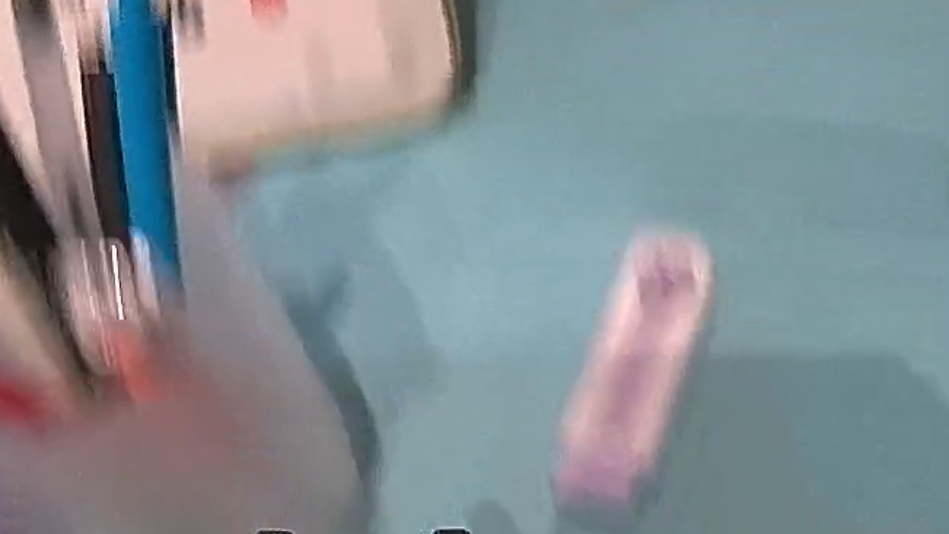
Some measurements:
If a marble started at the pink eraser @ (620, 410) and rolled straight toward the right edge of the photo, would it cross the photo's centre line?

no

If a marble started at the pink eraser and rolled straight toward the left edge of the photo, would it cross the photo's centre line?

yes

